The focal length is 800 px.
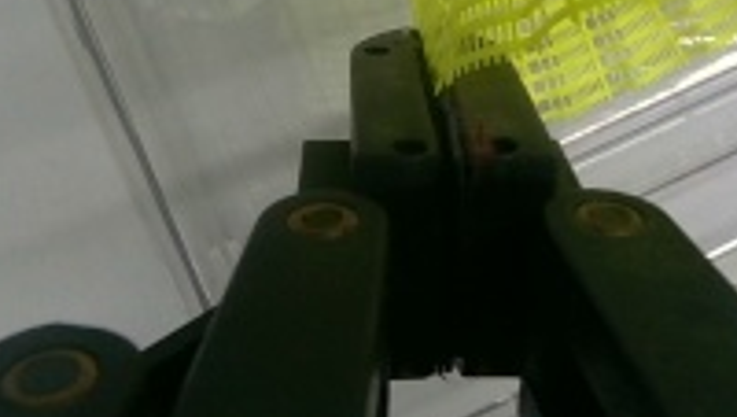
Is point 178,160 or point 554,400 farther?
point 178,160

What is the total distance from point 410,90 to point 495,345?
34 mm

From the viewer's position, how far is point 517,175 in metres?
0.085

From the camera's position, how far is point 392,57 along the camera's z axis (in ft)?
0.379

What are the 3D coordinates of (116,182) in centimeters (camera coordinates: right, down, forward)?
(-4.8, -0.5, 15.3)

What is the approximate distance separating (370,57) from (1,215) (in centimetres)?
8.0

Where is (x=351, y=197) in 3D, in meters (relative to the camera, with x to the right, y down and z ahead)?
(-0.002, -0.001, 0.083)

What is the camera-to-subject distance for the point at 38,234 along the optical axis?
0.152m

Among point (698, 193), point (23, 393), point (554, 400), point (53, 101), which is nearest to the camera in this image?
point (23, 393)

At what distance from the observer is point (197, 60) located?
152 millimetres

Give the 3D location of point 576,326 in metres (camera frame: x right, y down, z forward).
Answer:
(0.019, 0.011, 0.073)

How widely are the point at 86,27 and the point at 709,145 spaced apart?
13.8 centimetres

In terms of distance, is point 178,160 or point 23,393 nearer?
point 23,393

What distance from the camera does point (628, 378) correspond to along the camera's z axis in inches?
2.46

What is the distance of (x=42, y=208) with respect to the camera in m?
0.151

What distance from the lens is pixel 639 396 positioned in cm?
6.1

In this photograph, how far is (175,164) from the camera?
0.155 m

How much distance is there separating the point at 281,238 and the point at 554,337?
29mm

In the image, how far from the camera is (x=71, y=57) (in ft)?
0.480

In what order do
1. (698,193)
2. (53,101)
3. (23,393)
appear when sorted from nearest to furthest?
(23,393), (53,101), (698,193)

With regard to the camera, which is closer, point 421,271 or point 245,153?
point 421,271

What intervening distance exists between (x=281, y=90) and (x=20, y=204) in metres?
0.054

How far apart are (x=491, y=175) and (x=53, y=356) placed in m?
0.046
